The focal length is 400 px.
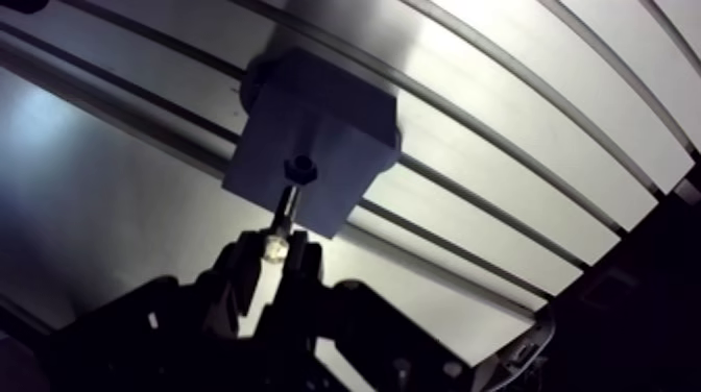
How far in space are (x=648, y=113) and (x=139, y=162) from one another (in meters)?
0.402

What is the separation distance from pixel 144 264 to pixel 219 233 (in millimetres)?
116

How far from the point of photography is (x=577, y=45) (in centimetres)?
21.2

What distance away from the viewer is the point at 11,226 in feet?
1.256

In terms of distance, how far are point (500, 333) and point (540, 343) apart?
0.057m

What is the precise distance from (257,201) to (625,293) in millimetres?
2154

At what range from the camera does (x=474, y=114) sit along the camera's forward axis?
0.833ft

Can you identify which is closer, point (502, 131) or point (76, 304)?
point (502, 131)

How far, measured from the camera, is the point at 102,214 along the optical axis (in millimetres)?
341

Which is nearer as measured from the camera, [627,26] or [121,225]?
[627,26]

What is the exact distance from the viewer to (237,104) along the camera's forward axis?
27.1 cm

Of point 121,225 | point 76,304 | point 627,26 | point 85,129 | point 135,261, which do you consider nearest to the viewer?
point 627,26

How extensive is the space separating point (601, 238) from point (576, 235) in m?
0.029

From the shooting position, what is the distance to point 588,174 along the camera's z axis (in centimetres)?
26.8

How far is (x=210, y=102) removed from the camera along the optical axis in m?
0.272

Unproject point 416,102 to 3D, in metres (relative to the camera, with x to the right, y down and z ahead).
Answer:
(0.046, -0.069, 0.255)

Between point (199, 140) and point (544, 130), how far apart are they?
10.12 inches

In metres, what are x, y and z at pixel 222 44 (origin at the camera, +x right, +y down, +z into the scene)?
(-0.083, -0.109, 0.243)

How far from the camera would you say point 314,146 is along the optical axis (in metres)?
0.205

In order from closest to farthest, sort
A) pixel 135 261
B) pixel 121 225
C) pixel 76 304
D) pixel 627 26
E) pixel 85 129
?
pixel 627 26 → pixel 85 129 → pixel 121 225 → pixel 135 261 → pixel 76 304

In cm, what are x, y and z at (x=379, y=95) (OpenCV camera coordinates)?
(2.0, -6.9, 24.2)

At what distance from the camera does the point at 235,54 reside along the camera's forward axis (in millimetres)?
247
